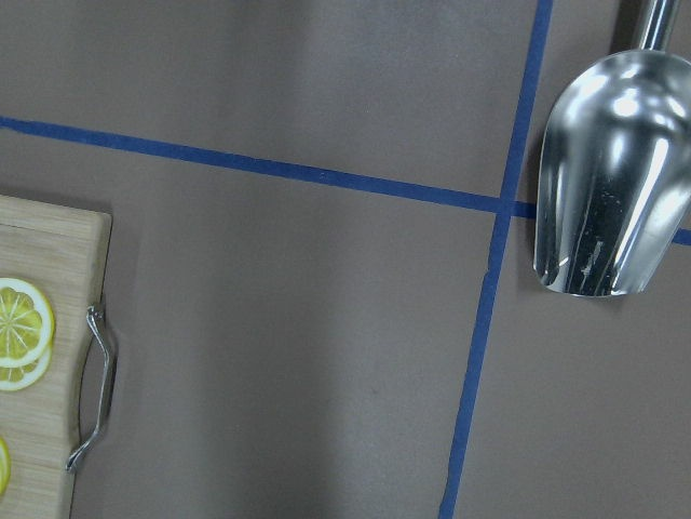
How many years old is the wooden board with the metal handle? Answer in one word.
Unknown
Tell me the distance between the metal scoop at 609,184 and the spot at 653,410. Give it in centimetres.
15.7 centimetres
please estimate depth for the spot at 351,26
Give it in centimetres.
32.9 centimetres
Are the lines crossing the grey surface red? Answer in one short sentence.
No, the lines are blue.
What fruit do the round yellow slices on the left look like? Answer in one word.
Lemon
